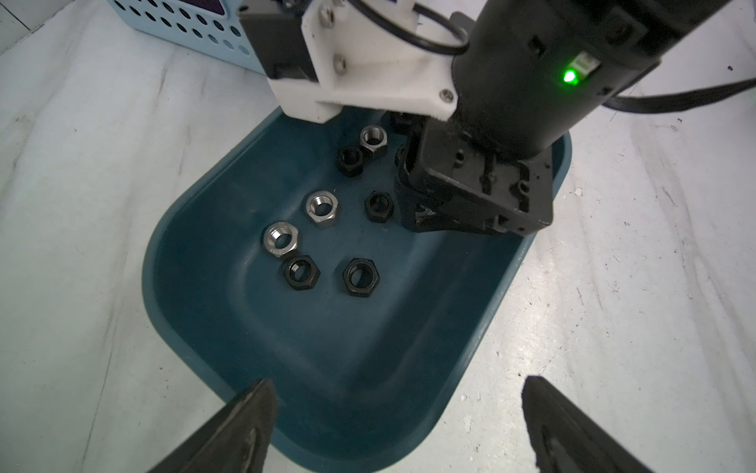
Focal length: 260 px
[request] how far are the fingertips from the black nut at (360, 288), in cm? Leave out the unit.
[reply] 8.8
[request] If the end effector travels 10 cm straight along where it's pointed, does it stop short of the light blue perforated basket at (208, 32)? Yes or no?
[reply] yes
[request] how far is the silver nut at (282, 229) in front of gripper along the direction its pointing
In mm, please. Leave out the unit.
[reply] 107
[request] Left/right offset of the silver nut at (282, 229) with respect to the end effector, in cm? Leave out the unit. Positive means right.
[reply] -7.4
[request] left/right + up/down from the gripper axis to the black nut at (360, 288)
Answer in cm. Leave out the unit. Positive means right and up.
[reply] (-1.8, -2.2)
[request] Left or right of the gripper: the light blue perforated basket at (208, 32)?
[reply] left
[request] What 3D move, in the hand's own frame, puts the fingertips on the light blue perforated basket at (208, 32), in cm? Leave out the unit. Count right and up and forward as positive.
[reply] (-14.3, 12.9, 19.6)
